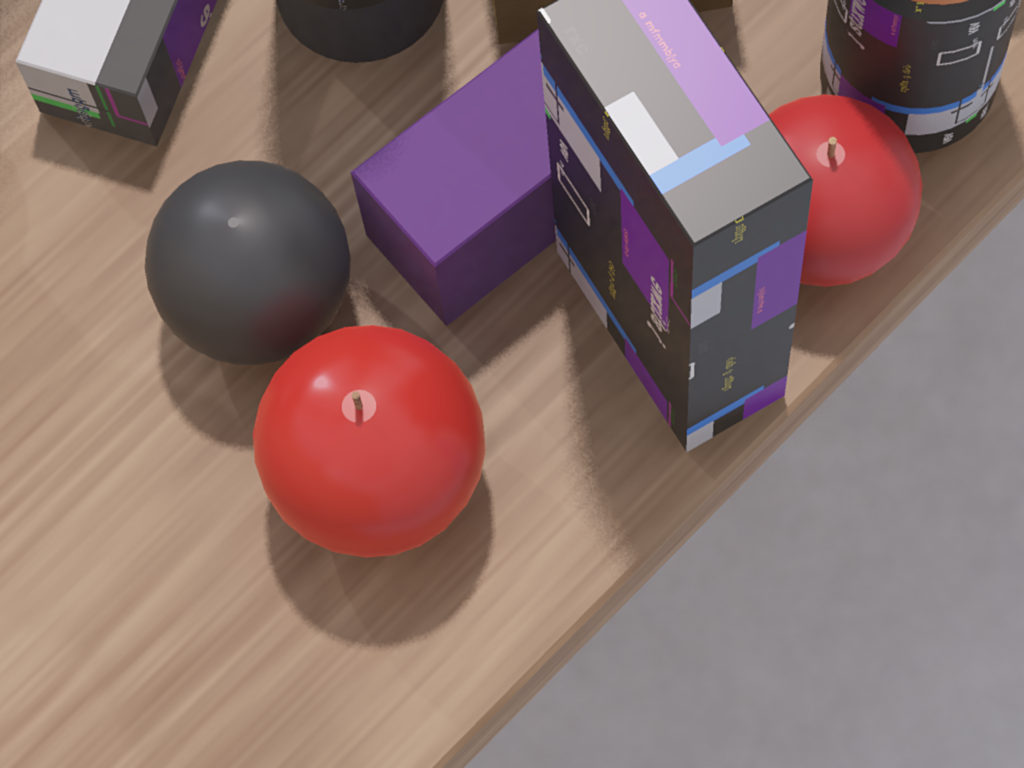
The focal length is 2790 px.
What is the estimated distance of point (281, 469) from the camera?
2.821 feet

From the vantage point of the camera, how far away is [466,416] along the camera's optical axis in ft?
2.844

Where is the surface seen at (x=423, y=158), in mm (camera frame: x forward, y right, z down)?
(894, -28, -72)

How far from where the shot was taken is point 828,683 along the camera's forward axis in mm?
1802

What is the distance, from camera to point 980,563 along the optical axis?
182.4 centimetres

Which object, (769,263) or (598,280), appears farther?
(598,280)

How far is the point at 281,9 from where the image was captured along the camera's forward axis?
962 millimetres

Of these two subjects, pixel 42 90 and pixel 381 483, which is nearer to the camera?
pixel 381 483

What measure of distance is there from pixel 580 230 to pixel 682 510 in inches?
3.90

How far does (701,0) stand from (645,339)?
14.5 centimetres

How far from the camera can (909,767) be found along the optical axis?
1.781 metres

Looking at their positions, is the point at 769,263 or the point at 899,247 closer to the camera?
the point at 769,263

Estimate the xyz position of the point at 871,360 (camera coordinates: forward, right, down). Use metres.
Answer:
(1.875, 0.242, -0.016)

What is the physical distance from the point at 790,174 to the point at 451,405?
0.517 ft

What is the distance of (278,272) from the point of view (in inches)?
34.51

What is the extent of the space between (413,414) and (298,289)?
61 mm

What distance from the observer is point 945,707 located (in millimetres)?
1793

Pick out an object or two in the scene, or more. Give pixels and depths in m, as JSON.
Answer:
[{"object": "ball", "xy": [247, 262], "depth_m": 0.874}, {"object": "block", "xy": [465, 187], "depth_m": 0.890}]
